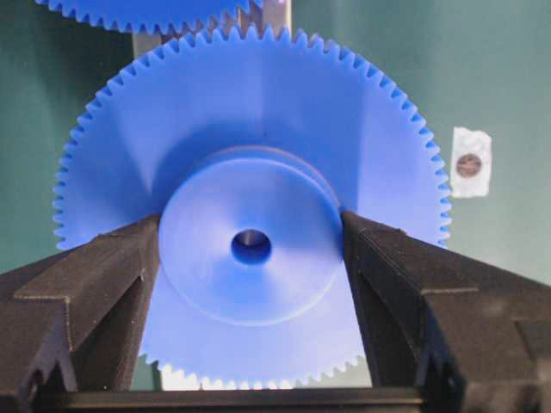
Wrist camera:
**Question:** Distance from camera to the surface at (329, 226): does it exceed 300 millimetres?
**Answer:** no

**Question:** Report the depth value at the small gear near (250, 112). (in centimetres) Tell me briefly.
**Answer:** Measured from the camera, the small gear near (250, 112) is 15.9 centimetres away.

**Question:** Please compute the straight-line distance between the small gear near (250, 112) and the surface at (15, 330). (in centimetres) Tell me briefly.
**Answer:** The small gear near (250, 112) and the surface at (15, 330) are 9.2 centimetres apart.

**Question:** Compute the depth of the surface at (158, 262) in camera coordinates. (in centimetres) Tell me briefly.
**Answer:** Along the camera's viewing axis, the surface at (158, 262) is 16.5 centimetres out.

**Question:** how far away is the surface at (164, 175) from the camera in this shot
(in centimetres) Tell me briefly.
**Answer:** Along the camera's viewing axis, the surface at (164, 175) is 16.5 centimetres out.

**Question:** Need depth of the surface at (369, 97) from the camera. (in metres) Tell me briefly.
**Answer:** Seen from the camera, the surface at (369, 97) lies at a depth of 0.158 metres.

